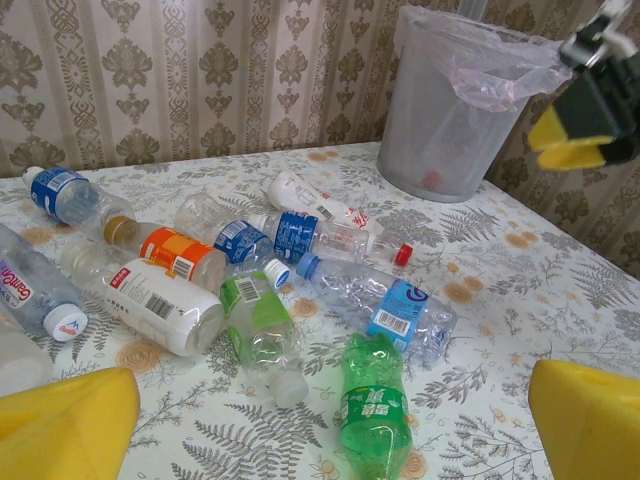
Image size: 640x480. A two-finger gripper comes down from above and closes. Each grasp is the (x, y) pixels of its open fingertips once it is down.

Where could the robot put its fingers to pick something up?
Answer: [[389, 255], [414, 265]]

